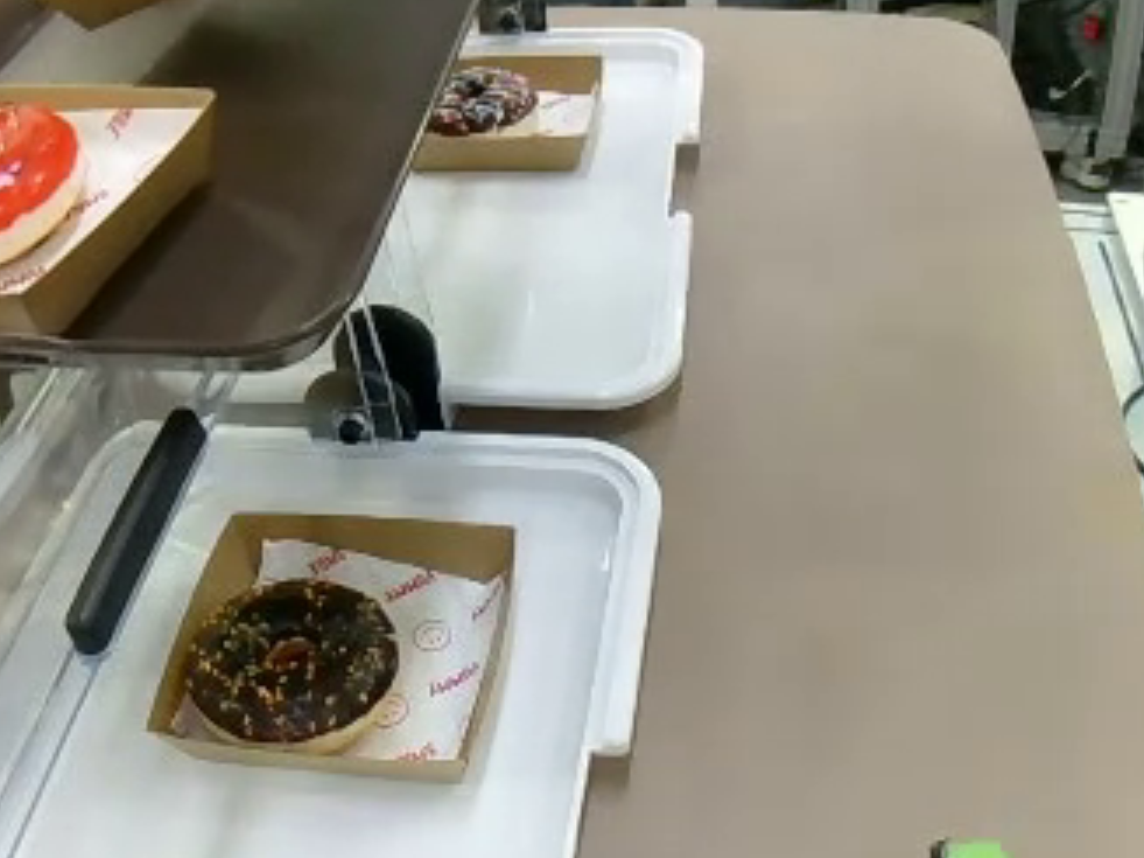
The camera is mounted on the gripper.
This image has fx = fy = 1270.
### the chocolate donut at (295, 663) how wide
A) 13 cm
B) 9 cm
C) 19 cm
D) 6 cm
B)

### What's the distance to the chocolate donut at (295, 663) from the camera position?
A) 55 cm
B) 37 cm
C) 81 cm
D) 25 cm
A)

